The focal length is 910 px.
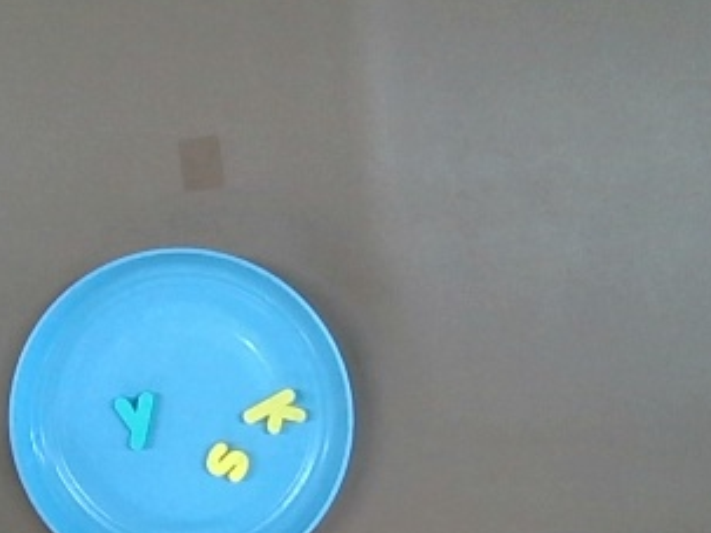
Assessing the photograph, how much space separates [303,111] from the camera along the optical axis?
0.54 metres

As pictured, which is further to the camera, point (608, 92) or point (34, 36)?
point (608, 92)

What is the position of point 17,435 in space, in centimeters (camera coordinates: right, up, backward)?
(-19.2, -9.5, -49.2)

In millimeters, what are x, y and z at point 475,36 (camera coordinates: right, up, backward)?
(66, 129, -553)

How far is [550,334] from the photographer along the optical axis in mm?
555

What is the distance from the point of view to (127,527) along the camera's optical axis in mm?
513

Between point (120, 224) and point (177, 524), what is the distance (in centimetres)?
18.0

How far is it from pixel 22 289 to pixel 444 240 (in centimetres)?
24.9

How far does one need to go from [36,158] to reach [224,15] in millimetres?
135

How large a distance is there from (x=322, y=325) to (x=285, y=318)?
0.02m

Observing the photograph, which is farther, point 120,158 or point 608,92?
point 608,92

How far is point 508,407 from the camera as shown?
21.72 inches

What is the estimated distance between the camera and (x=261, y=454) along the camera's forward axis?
527 mm

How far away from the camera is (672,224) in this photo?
565 mm

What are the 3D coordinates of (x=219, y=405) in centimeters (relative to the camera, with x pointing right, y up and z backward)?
(-8.0, -8.1, -52.5)

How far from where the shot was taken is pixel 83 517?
506 mm

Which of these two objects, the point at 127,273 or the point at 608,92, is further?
the point at 608,92

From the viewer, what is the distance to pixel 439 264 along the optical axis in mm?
548

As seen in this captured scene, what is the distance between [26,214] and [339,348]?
0.20 metres

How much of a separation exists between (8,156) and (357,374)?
0.790 feet

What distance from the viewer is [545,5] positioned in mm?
558
